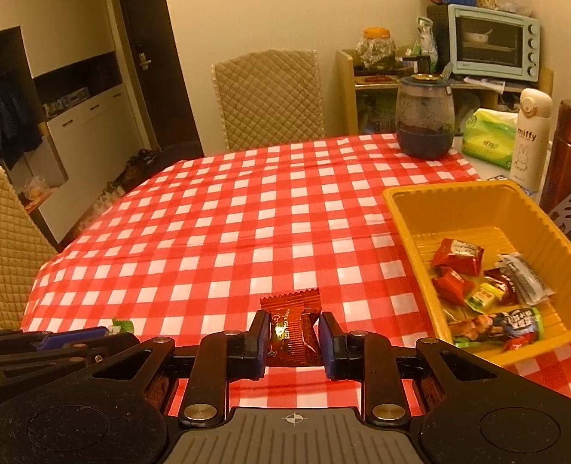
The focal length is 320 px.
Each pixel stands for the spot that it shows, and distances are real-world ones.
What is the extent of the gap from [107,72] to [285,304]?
3322 millimetres

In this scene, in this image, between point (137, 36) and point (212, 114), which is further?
point (137, 36)

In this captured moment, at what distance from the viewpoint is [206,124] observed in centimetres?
151.6

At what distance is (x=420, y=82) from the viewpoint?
20.98 inches

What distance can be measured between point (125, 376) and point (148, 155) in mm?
3297

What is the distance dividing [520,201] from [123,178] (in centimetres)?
290.2

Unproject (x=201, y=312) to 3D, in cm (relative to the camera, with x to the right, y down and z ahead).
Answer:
(-10.2, 9.7, 37.5)

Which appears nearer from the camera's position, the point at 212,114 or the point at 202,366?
the point at 202,366

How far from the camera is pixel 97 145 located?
2.333 meters

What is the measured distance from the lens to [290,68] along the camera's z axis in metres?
1.159

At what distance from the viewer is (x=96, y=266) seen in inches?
18.87

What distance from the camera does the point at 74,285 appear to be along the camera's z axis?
0.451 m

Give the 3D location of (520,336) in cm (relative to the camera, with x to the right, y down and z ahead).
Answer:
(23.3, 10.2, 24.4)

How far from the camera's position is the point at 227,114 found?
1247 millimetres

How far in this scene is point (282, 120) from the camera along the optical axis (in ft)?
4.150

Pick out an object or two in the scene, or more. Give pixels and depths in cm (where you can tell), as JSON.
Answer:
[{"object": "yellow tray", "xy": [419, 220], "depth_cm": 41.1}, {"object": "red-wrapped candy", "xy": [293, 332], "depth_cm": 12.8}, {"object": "dark glass jar", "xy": [426, 117]}, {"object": "white miffy bottle", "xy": [531, 138], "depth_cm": 41.0}, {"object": "green tissue pack", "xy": [490, 138], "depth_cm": 55.0}]

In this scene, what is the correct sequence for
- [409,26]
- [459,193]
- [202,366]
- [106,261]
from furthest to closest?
[409,26] → [106,261] → [459,193] → [202,366]

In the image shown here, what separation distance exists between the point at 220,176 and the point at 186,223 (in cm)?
17.5
